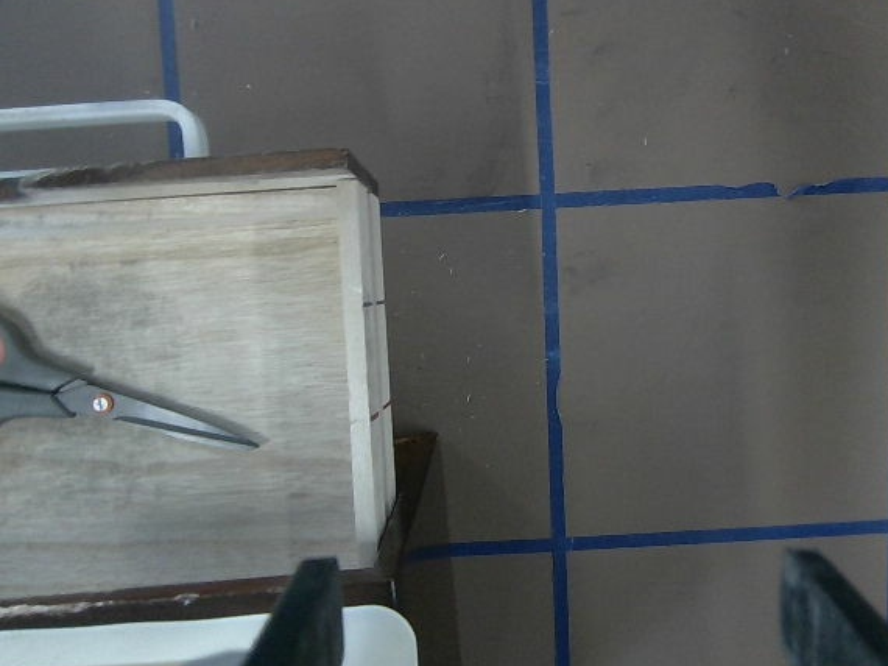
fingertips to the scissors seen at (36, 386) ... 31.8 cm
